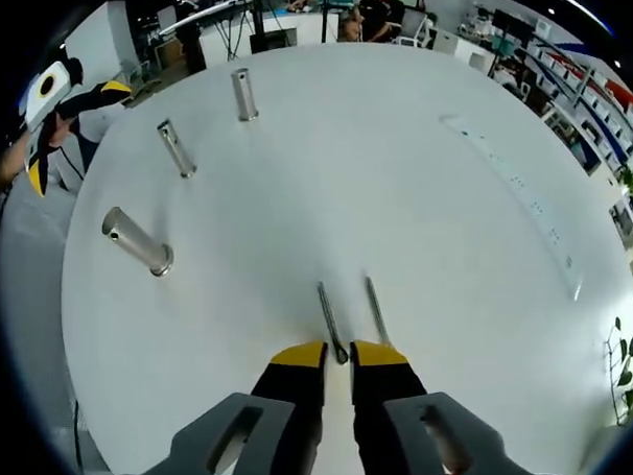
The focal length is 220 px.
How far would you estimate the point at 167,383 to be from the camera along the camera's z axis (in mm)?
103

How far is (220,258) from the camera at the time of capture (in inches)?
5.79

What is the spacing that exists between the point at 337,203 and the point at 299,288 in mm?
71

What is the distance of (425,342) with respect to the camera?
117 mm

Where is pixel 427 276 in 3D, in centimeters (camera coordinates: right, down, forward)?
(7.7, 2.7, 13.8)

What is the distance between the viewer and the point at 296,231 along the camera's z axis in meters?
0.16

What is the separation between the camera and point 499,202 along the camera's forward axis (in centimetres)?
17.0

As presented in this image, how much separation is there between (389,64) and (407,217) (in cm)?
40.8

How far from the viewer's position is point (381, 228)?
0.512ft

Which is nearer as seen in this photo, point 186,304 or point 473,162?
point 186,304

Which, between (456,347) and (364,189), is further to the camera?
(364,189)

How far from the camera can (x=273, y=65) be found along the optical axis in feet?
1.08

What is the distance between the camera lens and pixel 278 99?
0.25m

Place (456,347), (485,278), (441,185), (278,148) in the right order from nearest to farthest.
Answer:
1. (456,347)
2. (485,278)
3. (441,185)
4. (278,148)

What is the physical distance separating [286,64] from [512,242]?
0.46 metres

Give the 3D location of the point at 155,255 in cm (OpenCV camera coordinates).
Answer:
(-11.7, 1.2, 12.8)

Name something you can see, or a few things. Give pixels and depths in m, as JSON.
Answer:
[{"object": "loose cotter pin", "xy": [375, 309], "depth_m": 0.129}]

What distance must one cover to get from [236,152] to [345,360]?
201 mm
